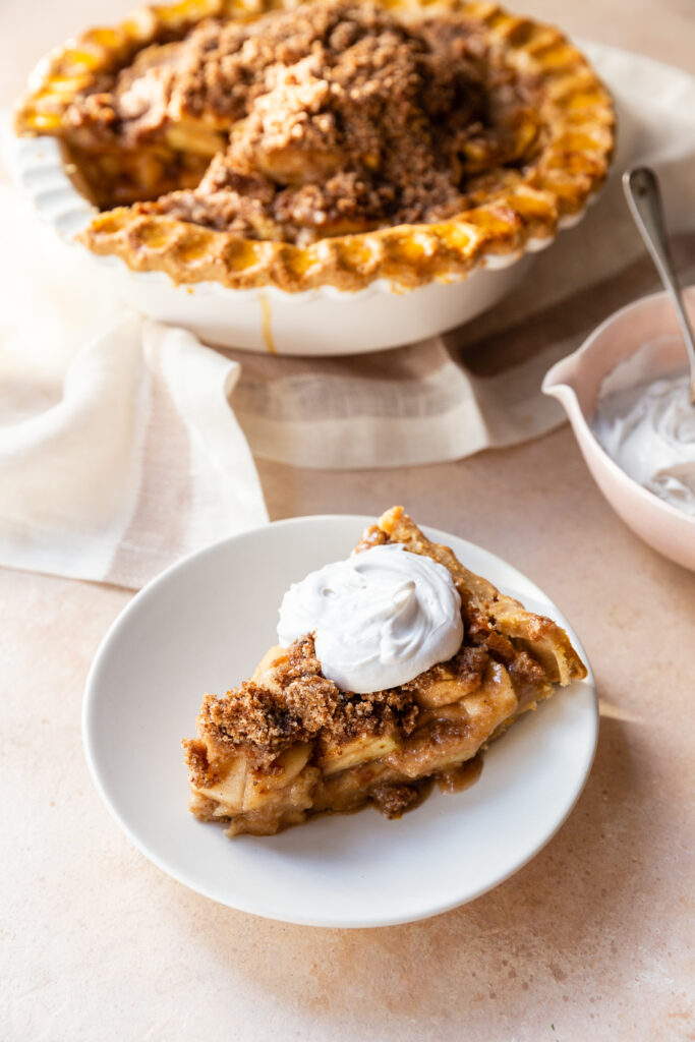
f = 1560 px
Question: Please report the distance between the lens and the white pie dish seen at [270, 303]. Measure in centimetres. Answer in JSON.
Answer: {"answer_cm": 68.8}

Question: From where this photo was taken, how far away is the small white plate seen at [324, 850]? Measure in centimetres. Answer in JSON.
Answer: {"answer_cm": 54.4}

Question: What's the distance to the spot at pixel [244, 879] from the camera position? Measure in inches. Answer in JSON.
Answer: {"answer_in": 20.7}

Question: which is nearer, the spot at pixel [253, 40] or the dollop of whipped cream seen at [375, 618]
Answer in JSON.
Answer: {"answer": "dollop of whipped cream seen at [375, 618]"}

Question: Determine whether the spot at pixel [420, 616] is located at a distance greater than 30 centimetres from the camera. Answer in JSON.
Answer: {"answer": true}

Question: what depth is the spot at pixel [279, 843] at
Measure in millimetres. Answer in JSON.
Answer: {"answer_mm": 545}

